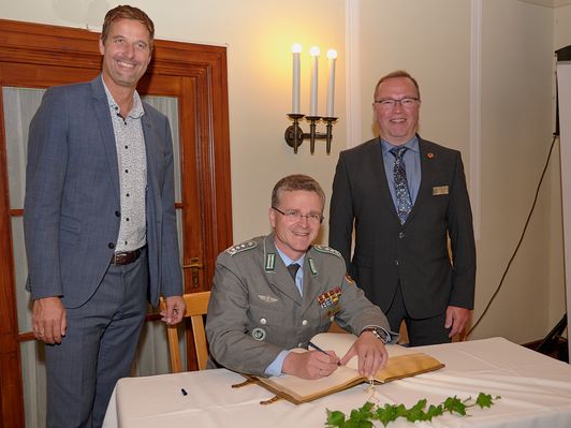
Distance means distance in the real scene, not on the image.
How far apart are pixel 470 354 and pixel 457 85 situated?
7.88ft

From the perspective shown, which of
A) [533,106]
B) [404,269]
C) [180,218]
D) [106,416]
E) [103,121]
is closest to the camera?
[106,416]

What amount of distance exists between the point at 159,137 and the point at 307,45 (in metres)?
1.32

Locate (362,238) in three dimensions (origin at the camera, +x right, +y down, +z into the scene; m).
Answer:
(0.33, 0.11, 2.42)

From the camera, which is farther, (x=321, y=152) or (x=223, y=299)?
(x=321, y=152)

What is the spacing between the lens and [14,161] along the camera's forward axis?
2.43 meters

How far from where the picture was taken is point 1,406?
7.94ft

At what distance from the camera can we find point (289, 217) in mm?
1789

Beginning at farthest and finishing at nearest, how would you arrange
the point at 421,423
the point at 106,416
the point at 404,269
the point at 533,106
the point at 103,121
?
1. the point at 533,106
2. the point at 404,269
3. the point at 103,121
4. the point at 106,416
5. the point at 421,423

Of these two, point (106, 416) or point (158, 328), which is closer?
point (106, 416)

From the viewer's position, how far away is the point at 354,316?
1851 millimetres

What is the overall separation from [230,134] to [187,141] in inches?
8.9

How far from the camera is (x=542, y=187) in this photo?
13.8ft

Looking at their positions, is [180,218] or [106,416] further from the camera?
[180,218]

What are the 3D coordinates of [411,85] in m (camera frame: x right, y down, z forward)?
(0.52, -0.53, 2.36)

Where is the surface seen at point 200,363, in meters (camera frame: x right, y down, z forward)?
(-0.29, 0.51, 1.91)

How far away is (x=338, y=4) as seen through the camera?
3.15 m

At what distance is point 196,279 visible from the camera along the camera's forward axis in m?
2.89

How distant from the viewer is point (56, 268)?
5.69 ft

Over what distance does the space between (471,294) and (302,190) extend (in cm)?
101

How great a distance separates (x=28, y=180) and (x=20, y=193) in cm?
77

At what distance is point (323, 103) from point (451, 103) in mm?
1002

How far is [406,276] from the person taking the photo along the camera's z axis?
2.32m
